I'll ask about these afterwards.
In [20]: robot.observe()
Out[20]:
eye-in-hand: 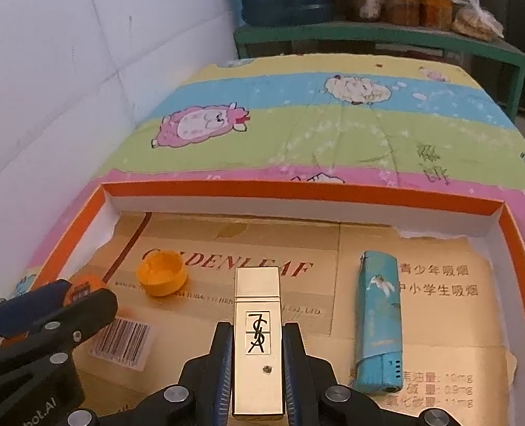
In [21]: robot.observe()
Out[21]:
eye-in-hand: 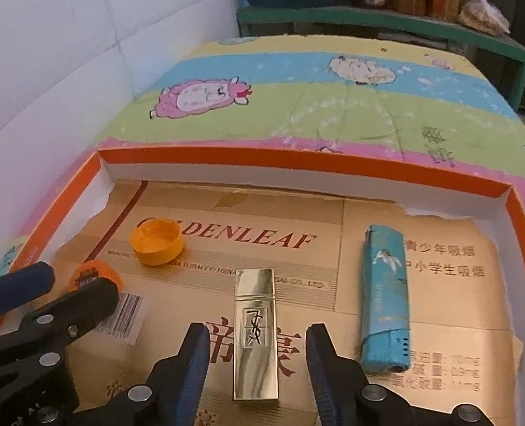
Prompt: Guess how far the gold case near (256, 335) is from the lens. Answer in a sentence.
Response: The gold case near (256, 335) is at a depth of 12.3 centimeters.

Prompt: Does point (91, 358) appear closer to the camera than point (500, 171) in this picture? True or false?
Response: True

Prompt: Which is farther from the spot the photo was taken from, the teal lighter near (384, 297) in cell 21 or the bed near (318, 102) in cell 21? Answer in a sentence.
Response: Comparing the teal lighter near (384, 297) in cell 21 with the bed near (318, 102) in cell 21, the object at greater depth is the bed.

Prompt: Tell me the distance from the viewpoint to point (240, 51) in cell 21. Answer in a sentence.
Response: The z-distance from the camera to point (240, 51) in cell 21 is 47.2 centimeters.

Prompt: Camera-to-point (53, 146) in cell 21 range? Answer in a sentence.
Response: Along the camera's viewing axis, point (53, 146) in cell 21 is 27.3 centimeters out.

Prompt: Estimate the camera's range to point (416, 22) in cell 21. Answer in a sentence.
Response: Looking through the camera, point (416, 22) in cell 21 is about 63.2 centimeters away.

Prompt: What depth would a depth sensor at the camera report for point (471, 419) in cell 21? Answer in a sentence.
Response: Point (471, 419) in cell 21 is at a depth of 5.7 centimeters.

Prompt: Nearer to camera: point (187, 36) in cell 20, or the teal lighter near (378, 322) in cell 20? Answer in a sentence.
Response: Of point (187, 36) in cell 20 and the teal lighter near (378, 322) in cell 20, the one in front from the camera's view is the teal lighter near (378, 322) in cell 20.

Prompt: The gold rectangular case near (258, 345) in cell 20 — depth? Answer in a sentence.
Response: The gold rectangular case near (258, 345) in cell 20 has a depth from the camera of 10.7 centimeters.

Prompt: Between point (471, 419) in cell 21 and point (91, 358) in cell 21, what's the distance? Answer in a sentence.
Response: The actual distance between point (471, 419) in cell 21 and point (91, 358) in cell 21 is close to 16.7 centimeters.

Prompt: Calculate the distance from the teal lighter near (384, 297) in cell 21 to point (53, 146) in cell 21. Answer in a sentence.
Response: Taking depth into account, the teal lighter near (384, 297) in cell 21 and point (53, 146) in cell 21 are 32.2 centimeters apart.

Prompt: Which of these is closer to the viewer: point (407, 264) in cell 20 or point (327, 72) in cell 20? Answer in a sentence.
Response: From the camera's viewpoint, the closer of point (407, 264) in cell 20 and point (327, 72) in cell 20 is point (407, 264) in cell 20.

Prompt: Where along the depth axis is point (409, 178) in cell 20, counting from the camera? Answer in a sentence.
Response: Measured from the camera, point (409, 178) in cell 20 is 24.2 centimeters away.

